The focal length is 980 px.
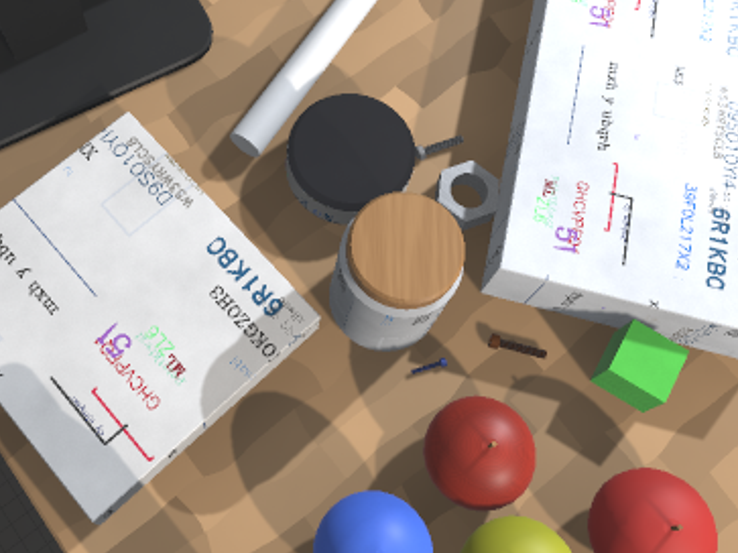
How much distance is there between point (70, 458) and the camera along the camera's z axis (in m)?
0.57

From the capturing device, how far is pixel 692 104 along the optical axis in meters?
0.65

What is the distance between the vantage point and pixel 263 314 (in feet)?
1.98

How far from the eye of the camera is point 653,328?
0.65 metres

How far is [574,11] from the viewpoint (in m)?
0.67

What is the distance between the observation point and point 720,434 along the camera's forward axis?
2.127ft

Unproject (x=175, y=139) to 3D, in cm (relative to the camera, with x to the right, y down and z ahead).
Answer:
(-13.4, -9.4, 66.5)

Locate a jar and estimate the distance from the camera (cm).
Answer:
(395, 271), 53.7 cm

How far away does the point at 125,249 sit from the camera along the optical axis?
60.6cm

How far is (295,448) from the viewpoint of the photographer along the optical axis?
24.24 inches

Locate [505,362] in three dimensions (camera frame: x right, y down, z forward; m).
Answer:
(0.085, 0.053, 0.646)

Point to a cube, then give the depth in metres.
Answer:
(639, 366), 0.616 metres
